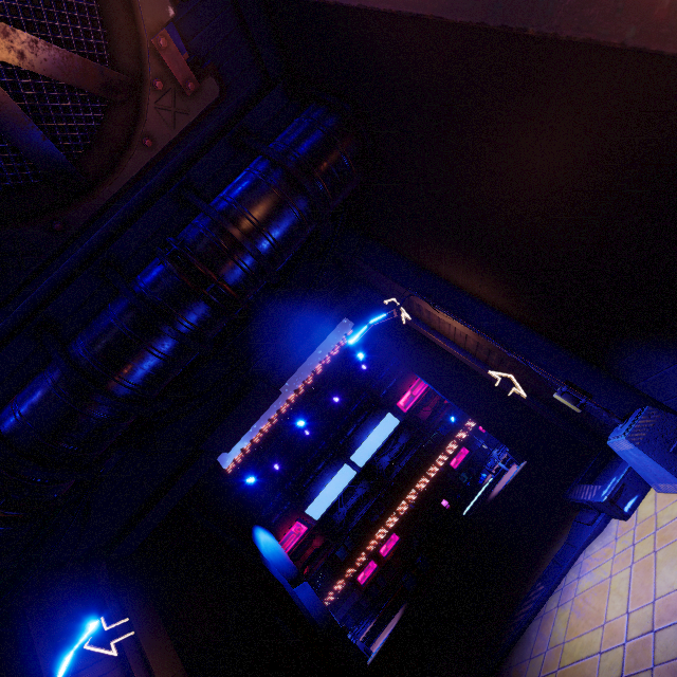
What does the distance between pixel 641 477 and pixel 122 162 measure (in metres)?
10.1

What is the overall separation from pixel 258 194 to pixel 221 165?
129 cm

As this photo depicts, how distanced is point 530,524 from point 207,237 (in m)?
12.5

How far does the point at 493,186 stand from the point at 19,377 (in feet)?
29.2

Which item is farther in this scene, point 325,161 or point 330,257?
point 330,257

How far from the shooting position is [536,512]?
11164 mm

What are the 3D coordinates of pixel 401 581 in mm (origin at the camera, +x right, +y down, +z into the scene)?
(4227, 16305, 22734)

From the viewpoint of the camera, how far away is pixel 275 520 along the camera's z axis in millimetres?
25438

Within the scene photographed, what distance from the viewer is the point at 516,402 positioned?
12992mm

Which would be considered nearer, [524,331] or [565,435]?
[524,331]

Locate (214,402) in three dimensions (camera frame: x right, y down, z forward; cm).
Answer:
(-404, 208, 1102)

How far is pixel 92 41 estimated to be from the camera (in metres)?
4.26

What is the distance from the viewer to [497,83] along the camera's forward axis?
4.01 metres

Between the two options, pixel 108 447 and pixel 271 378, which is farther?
pixel 271 378

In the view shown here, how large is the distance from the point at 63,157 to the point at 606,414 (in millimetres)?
9211

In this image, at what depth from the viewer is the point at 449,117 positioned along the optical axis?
16.0 feet

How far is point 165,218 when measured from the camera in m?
6.42

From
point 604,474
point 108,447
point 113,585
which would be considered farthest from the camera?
point 113,585

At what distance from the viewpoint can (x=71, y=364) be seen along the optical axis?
5543 millimetres

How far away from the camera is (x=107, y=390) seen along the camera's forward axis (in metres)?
5.73

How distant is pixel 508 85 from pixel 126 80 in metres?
4.85

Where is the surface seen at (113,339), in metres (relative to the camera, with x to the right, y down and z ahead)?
(-3.77, 0.01, 5.68)

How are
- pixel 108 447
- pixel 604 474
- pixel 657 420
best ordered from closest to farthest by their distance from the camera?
pixel 657 420 < pixel 108 447 < pixel 604 474
